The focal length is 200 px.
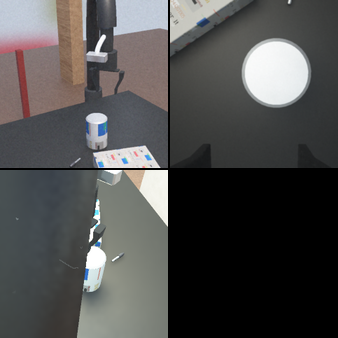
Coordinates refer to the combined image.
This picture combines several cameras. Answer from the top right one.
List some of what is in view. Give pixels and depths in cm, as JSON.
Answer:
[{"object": "can", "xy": [276, 72], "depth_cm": 20.3}]

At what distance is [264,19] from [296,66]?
0.137 metres

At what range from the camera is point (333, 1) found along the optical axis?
0.295 meters

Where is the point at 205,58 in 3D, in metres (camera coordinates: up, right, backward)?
(0.041, -0.077, -0.319)

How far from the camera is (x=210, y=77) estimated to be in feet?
1.055

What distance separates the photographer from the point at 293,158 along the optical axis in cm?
32.3

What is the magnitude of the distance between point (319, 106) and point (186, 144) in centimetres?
22.8

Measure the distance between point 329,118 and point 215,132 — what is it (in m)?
0.190

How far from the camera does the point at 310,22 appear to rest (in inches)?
11.85

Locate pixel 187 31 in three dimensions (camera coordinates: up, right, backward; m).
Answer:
(0.070, -0.089, -0.270)

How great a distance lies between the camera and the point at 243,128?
0.325 meters

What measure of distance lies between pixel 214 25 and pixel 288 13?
11.7 cm

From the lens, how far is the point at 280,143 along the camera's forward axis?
322 millimetres

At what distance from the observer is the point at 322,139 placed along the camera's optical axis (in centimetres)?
31.6

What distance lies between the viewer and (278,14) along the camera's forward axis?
0.304 metres
